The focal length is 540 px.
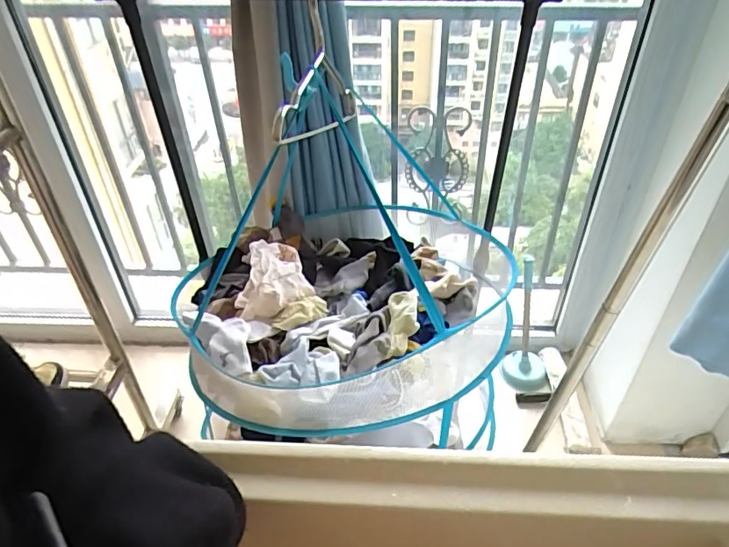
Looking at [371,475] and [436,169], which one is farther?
[436,169]

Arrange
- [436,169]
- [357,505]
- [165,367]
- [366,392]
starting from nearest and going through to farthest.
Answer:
1. [357,505]
2. [366,392]
3. [436,169]
4. [165,367]

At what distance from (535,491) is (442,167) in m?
1.284

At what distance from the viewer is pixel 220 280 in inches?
44.29

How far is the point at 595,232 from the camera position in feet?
5.228

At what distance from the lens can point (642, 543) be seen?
0.435 metres

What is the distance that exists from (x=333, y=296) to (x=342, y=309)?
0.041 m

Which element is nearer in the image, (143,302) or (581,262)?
(581,262)

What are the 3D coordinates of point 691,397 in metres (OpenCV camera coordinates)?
(0.812, 0.308, 1.335)

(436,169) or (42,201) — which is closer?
(42,201)

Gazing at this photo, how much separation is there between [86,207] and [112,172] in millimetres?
343

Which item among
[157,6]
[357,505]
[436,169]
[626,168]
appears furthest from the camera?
[436,169]

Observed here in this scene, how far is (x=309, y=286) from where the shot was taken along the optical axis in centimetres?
102.7

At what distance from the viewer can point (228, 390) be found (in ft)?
2.852

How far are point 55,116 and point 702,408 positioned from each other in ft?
6.251

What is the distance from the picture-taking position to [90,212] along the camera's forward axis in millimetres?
1731

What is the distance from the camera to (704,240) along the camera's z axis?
1.068m

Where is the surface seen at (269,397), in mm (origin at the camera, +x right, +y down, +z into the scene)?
(-143, 185, 807)

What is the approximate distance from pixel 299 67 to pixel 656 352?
106.0 centimetres

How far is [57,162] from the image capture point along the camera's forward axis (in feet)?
5.461

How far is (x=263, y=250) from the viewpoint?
1.080 m

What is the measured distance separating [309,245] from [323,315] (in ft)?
0.989

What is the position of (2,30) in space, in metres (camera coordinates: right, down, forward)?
(-0.889, -0.596, 1.321)
